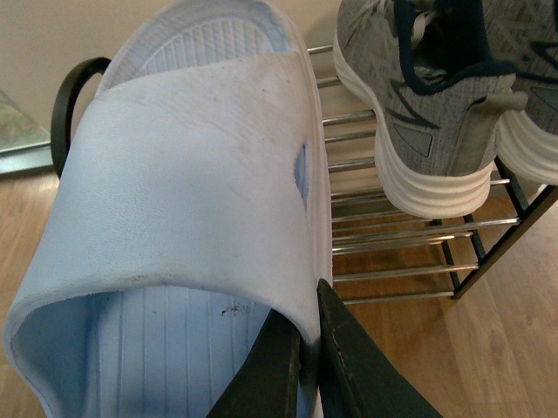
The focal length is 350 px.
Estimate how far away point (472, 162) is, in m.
0.207
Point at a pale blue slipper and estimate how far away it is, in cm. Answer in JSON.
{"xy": [193, 192], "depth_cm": 7.9}
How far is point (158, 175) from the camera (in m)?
0.081
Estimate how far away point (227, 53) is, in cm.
15.1
